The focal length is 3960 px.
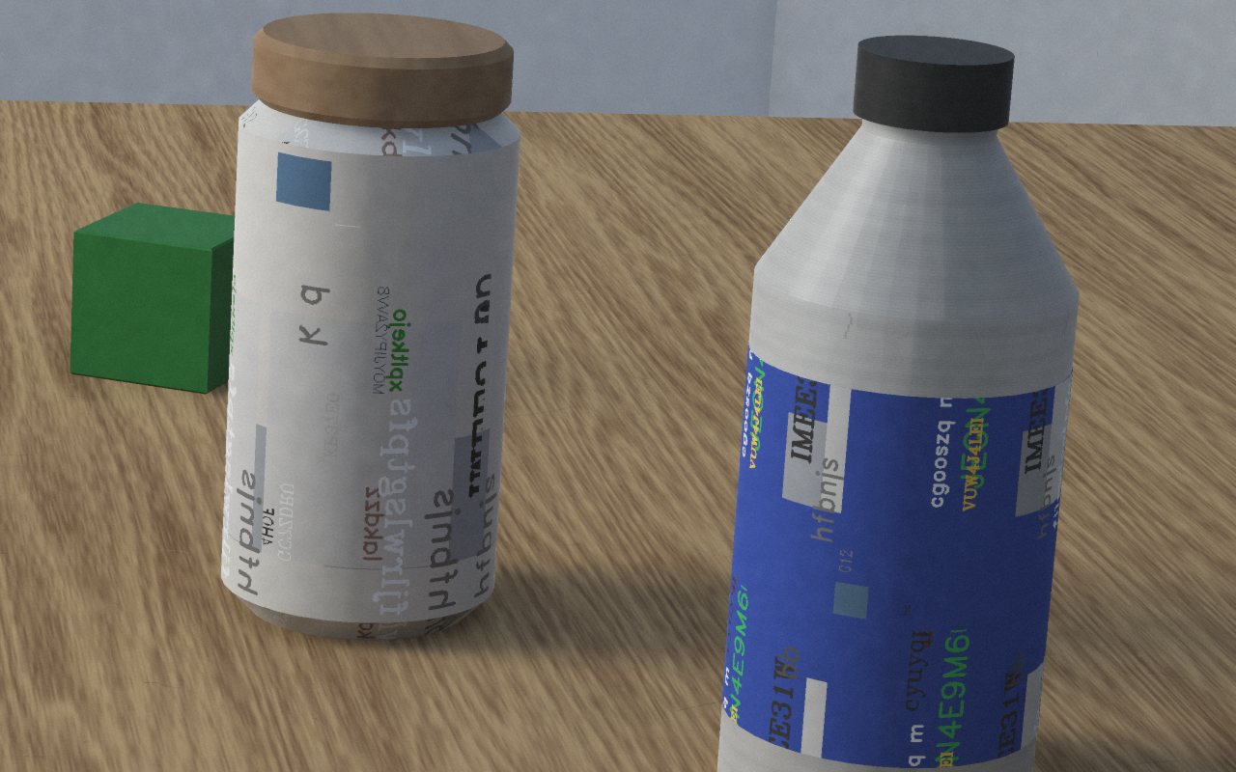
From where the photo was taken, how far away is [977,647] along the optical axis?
29.95 inches

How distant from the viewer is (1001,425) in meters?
0.750

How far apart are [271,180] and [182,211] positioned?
9.43 inches

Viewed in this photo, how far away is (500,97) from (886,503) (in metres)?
0.147

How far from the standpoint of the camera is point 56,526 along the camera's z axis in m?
0.926

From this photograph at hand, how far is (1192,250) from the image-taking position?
1286mm

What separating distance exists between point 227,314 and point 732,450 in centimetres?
14.0

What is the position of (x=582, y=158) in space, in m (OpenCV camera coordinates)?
(-0.012, -0.078, 1.364)

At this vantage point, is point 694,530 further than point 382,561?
Yes

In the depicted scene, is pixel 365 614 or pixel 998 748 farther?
pixel 365 614

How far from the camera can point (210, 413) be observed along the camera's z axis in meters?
1.027

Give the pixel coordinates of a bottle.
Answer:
(902,443)

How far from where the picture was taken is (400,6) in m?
4.210

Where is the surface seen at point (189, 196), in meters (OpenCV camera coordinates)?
(-0.137, -0.061, 1.269)

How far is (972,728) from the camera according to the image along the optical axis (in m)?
0.765

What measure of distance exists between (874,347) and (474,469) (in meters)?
0.142

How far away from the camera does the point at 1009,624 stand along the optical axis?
76.4 cm

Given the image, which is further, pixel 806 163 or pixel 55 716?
pixel 806 163
